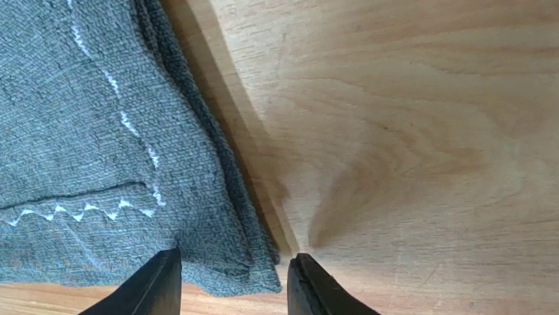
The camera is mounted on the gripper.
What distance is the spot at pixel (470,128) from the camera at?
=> 4.5 inches.
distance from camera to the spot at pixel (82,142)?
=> 6.1 inches.
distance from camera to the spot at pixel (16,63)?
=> 5.8 inches.
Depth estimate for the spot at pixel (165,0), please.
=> 4.9 inches.
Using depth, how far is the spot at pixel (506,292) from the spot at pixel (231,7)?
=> 3.8 inches.
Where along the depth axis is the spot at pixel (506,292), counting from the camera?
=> 5.4 inches.
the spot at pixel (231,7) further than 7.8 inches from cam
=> Nope.
